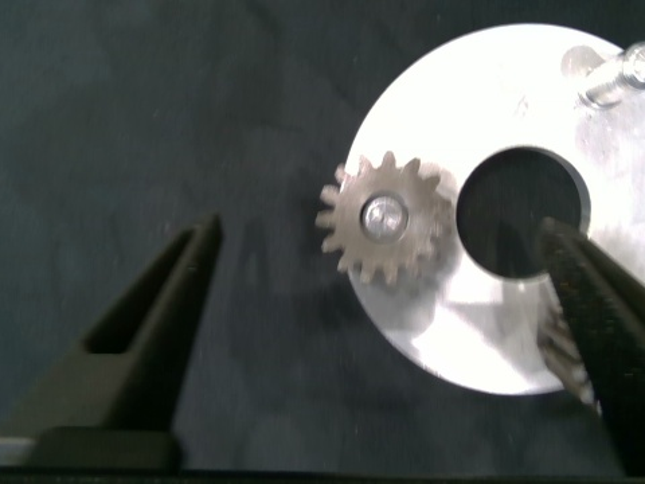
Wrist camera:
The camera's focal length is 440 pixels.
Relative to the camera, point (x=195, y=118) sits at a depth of 16.8 centimetres.
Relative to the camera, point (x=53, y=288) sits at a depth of 17.8 centimetres.
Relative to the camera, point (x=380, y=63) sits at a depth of 16.3 centimetres.
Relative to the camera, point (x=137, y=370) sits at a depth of 7.6 centimetres.
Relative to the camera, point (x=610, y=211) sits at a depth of 15.8 centimetres.
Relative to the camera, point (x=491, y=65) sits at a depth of 15.5 centimetres.
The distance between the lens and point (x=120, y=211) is 17.4 centimetres.
